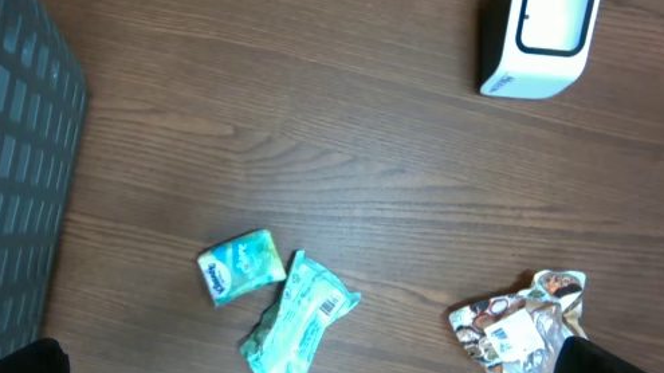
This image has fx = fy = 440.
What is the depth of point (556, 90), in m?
0.460
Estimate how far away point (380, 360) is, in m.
0.454
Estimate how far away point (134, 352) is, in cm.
43.0
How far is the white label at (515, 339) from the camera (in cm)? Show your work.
Actual span ≈ 4.4 cm
Endpoints: (504, 319), (525, 358)
Apparent span = √((525 − 504)² + (358 − 319)²) = 44 px
Distance from the camera = focal length × actual span / apparent span = 440 × 4.4 / 44 = 44.0 cm
